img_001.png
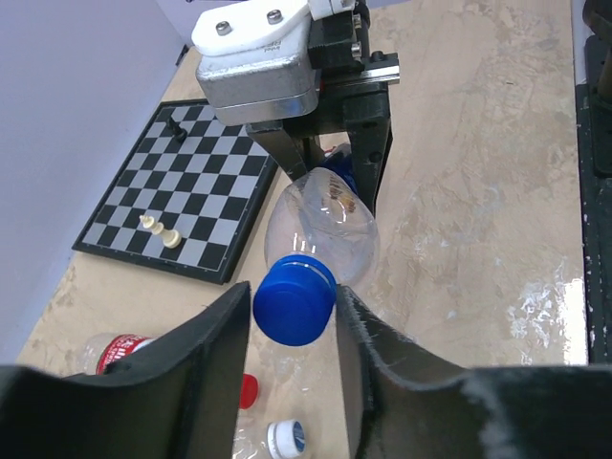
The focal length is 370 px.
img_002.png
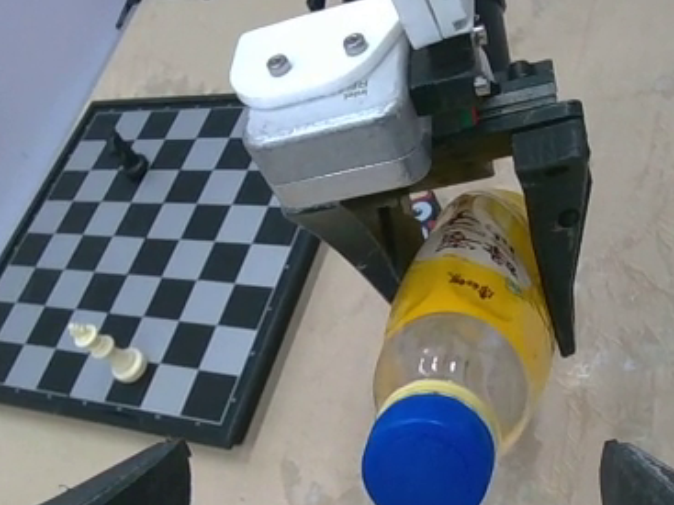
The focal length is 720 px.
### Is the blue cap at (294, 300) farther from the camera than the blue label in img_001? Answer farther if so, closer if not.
closer

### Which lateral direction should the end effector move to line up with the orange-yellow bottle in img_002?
right

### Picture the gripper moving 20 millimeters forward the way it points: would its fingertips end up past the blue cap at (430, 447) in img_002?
Yep.

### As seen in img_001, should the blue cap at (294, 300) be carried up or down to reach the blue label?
down

